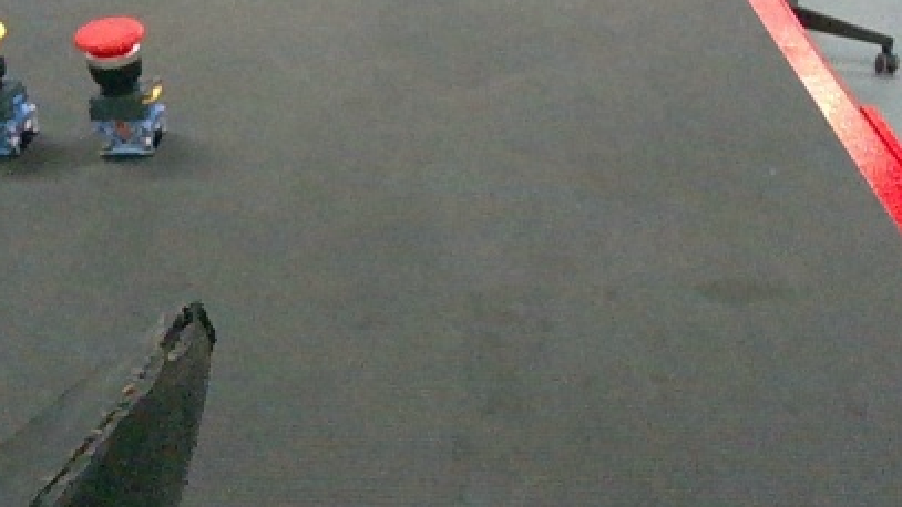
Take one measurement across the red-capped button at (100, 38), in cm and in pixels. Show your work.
Physical size ≈ 3.7 cm
Edges: (74, 43), (142, 32)
Size in pixels = sqrt((142 - 74)^2 + (43 - 32)^2) = 69 px
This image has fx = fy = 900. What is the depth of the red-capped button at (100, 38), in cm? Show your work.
Depth = focal length * physical size / size in pixels = 900 * 3.7 / 69 = 48.3 cm
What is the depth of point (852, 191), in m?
0.518
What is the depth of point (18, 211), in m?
0.486
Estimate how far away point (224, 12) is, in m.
0.736
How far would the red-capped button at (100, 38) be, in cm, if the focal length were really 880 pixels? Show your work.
Depth = focal length * physical size / size in pixels = 880 * 3.7 / 69 = 47.2 cm
